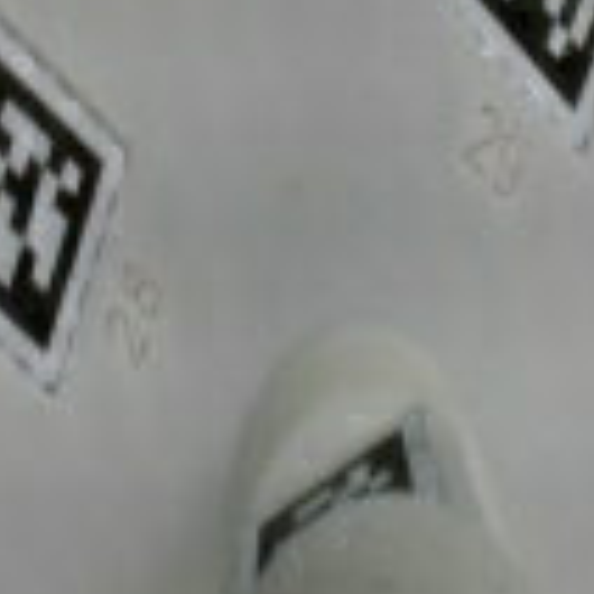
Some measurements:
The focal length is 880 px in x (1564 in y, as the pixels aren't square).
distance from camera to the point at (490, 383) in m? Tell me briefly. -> Around 0.149m.
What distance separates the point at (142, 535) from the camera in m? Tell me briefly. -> Depth: 0.150m.
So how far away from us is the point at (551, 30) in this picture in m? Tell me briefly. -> I'd estimate 0.143m.
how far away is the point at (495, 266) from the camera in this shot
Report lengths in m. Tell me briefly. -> Maybe 0.147m.
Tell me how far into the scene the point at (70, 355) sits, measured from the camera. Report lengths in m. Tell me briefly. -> The camera is 0.147m from the point at (70, 355).
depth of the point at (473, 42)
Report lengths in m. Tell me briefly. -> Depth: 0.143m.
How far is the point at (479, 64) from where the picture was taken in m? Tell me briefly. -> Somewhere near 0.144m.
